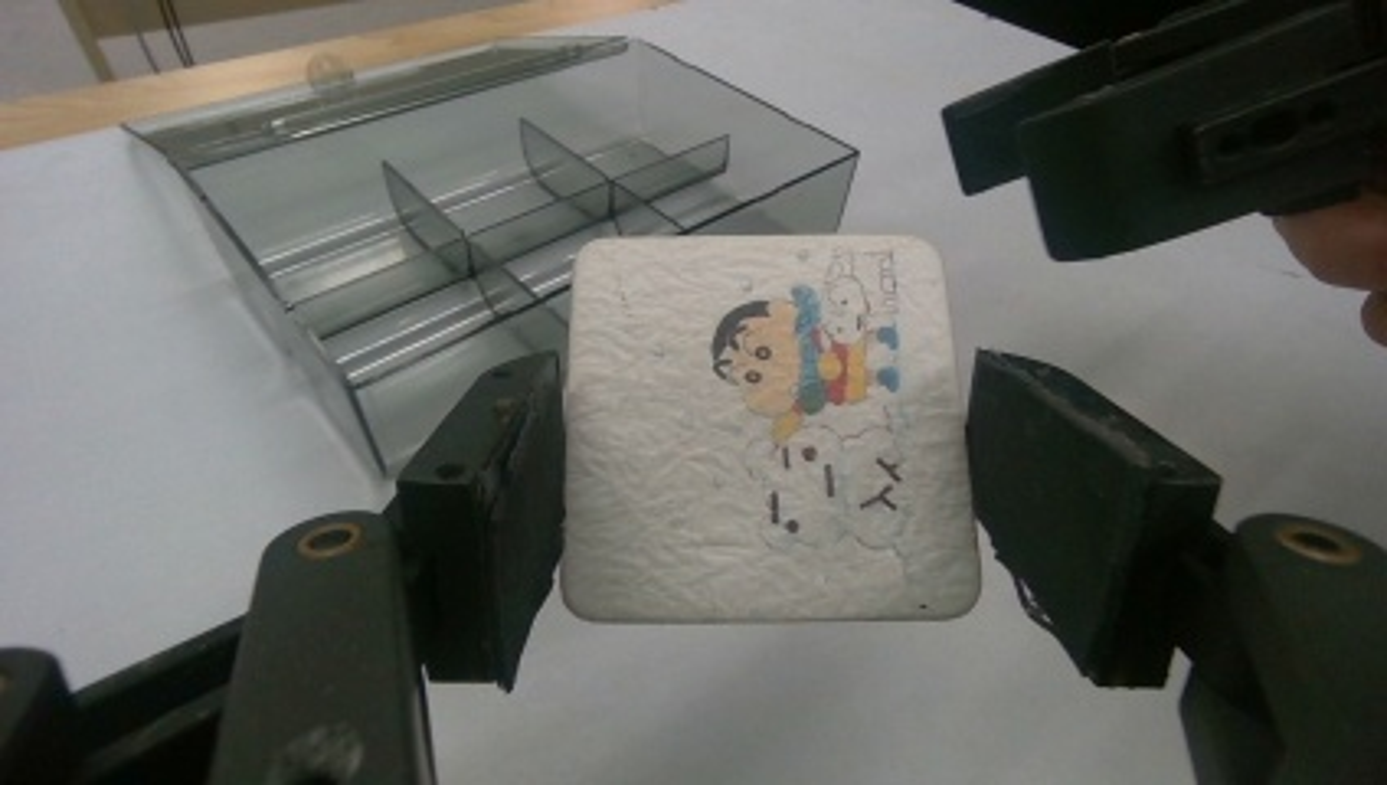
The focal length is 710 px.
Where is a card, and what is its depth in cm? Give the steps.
Position in the image: (767, 498)
Endpoints: (567, 428), (963, 428)
Span in pixels = 963 - 567 = 396 px
True span ≈ 5.1 cm
Depth = focal length · true span / span in pixels = 710 · 5.1 / 396 = 9.1 cm
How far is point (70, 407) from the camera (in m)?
0.202
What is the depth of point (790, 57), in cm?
42.2
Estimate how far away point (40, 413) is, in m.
0.200
